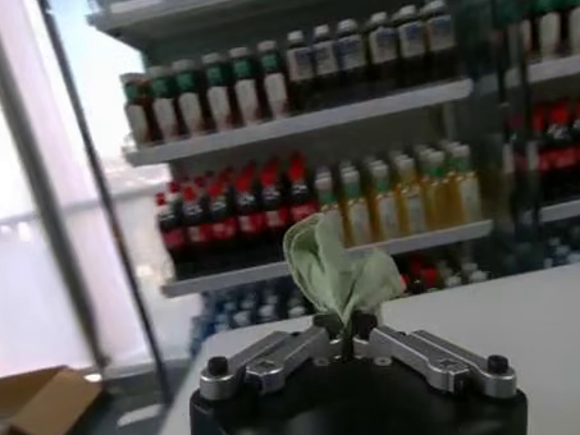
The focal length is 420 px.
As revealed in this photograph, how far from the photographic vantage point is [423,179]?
1.09 metres

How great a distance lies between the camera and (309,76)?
1.06 meters

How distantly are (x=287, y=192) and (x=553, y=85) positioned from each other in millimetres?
930

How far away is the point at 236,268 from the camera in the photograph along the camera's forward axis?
44.74 inches

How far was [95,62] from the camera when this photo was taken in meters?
1.57

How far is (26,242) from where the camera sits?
1.86m

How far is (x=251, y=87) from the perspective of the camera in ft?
3.50

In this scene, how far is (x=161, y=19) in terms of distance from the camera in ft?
3.67

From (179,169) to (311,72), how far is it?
1.976ft

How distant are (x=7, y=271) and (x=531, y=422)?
211.8 centimetres

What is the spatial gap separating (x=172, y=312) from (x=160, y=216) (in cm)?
81.8

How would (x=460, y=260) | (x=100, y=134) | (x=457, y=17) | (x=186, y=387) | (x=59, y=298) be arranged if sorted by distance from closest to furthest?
(x=186, y=387)
(x=457, y=17)
(x=460, y=260)
(x=100, y=134)
(x=59, y=298)

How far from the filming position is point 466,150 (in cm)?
104.8

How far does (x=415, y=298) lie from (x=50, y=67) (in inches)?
65.86

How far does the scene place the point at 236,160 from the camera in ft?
4.62

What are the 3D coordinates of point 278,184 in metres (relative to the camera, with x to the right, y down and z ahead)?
(-0.028, -0.086, 1.112)

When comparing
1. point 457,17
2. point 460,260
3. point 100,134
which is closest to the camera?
point 457,17

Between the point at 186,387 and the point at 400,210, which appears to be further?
the point at 400,210

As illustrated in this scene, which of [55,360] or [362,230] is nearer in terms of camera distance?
[362,230]

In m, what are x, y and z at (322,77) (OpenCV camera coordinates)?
(0.082, -0.354, 1.063)

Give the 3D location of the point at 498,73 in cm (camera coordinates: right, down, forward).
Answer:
(46.2, -31.9, 90.2)

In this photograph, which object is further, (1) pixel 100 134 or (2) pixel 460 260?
(1) pixel 100 134

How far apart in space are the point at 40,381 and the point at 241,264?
4.469 ft
